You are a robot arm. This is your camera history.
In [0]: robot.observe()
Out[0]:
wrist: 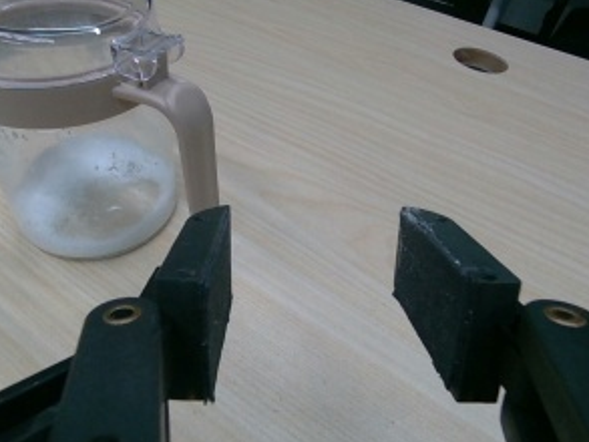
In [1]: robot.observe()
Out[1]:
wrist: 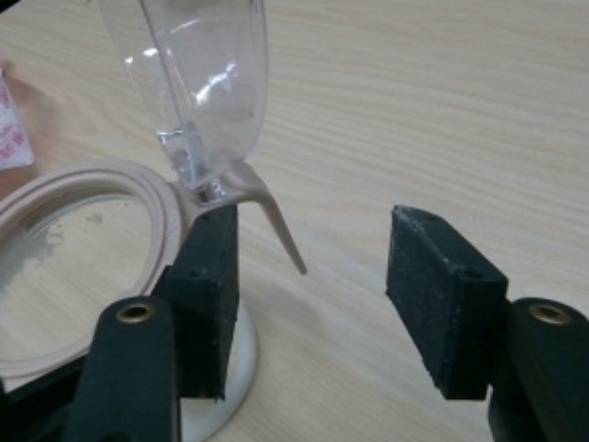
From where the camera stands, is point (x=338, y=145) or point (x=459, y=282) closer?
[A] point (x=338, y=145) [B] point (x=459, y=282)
B
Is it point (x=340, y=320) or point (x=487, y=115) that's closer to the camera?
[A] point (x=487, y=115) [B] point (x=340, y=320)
B
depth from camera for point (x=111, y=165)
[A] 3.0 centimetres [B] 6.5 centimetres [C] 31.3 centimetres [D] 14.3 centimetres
D
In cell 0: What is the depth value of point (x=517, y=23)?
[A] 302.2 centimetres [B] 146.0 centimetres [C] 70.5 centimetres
B
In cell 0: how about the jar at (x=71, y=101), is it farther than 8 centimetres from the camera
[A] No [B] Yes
B
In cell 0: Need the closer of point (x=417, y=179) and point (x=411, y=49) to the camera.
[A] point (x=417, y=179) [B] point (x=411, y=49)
A
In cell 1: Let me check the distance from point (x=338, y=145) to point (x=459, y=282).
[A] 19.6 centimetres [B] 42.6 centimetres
A
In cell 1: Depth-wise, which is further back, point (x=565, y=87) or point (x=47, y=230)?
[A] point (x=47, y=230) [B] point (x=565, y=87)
B
